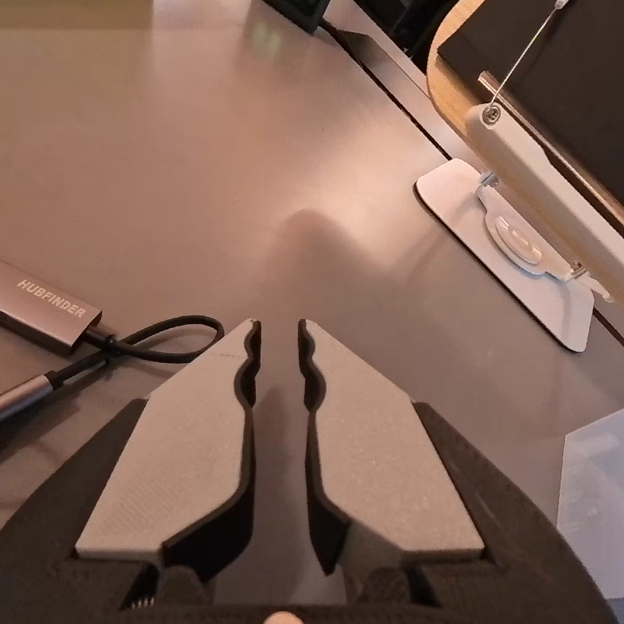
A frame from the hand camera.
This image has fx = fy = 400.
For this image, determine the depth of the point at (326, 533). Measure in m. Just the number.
0.069
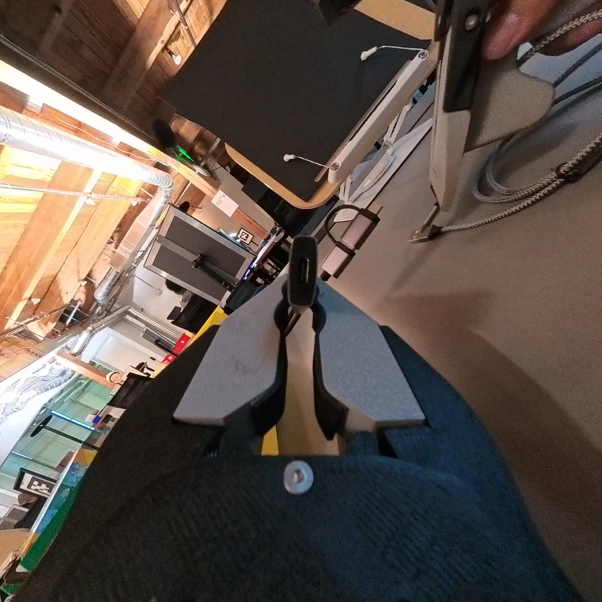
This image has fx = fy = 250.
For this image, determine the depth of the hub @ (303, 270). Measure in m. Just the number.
0.087
